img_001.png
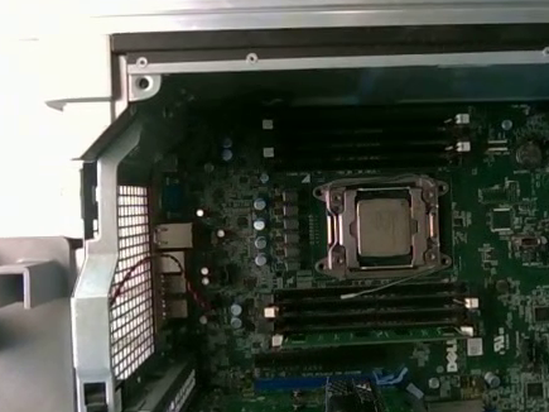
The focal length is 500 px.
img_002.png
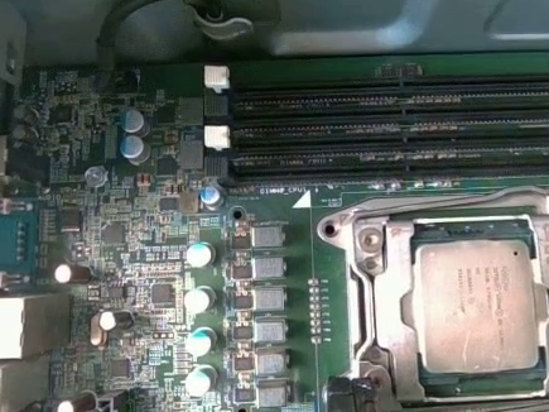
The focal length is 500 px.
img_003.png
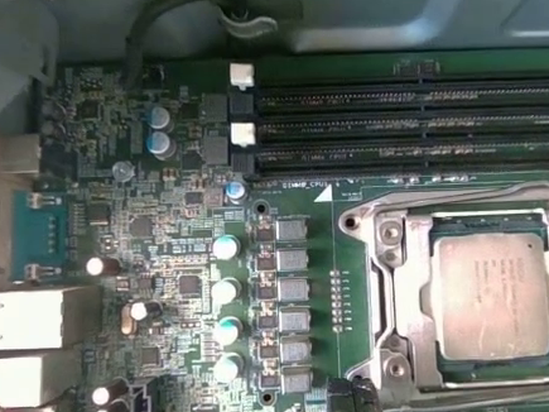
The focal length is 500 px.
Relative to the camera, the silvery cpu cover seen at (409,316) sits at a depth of 16.8 cm.
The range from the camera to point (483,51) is 18.1 cm.
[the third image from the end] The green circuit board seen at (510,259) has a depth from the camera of 36.9 cm.
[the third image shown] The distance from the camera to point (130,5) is 15.4 cm.
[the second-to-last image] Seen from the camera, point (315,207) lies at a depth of 17.5 cm.
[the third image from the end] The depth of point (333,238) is 37.2 cm.
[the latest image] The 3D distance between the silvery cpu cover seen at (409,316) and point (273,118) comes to 8.5 cm.
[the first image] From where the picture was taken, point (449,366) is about 37.2 cm away.
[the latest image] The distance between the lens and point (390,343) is 17.0 cm.
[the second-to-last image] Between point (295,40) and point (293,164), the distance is 4.4 cm.
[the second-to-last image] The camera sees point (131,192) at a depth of 18.2 cm.
